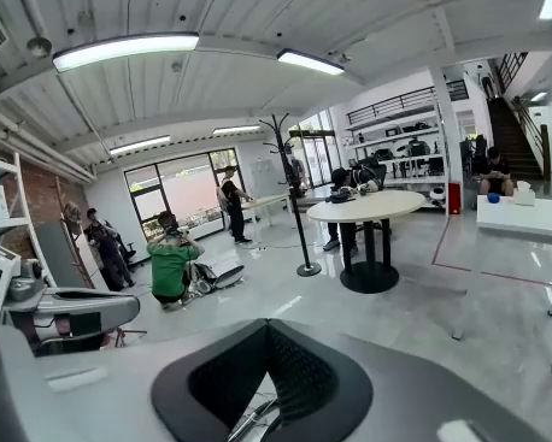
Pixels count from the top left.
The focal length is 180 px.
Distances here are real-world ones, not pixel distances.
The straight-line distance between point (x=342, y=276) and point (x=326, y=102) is four hundred twelve centimetres.
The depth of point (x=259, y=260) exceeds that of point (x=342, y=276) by ninety-two centimetres.
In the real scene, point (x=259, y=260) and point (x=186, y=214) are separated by three hundred sixty-six centimetres, point to point.
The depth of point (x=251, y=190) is five hundred seventy-seven centimetres.
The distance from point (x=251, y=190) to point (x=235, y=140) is one hundred seventy centimetres.
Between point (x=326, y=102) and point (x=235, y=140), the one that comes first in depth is point (x=326, y=102).
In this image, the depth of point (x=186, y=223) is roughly five hundred fifteen centimetres.
